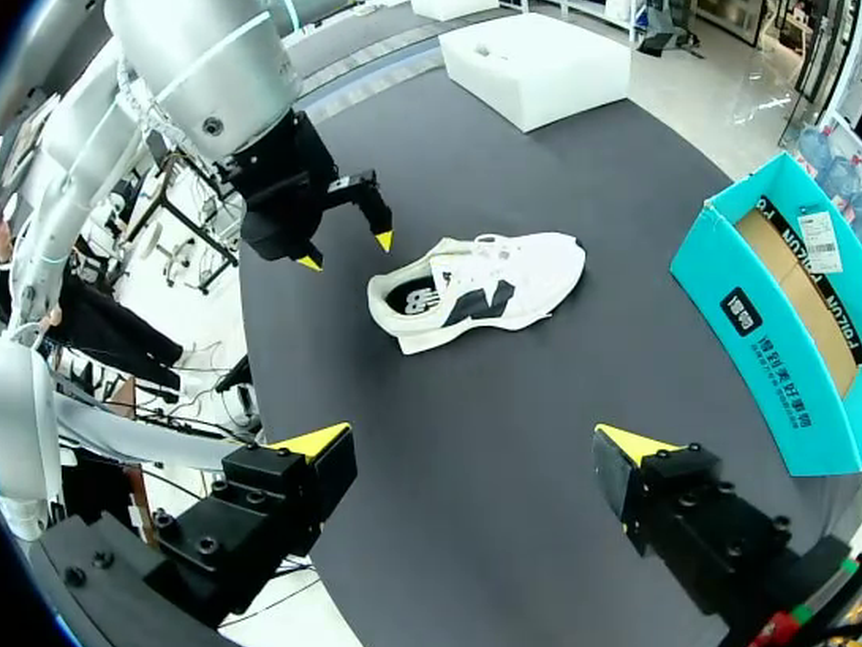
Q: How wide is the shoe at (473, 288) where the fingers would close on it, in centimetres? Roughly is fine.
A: 11 centimetres.
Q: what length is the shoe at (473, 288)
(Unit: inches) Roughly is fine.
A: 11 inches.
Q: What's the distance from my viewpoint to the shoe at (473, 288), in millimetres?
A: 386 millimetres.
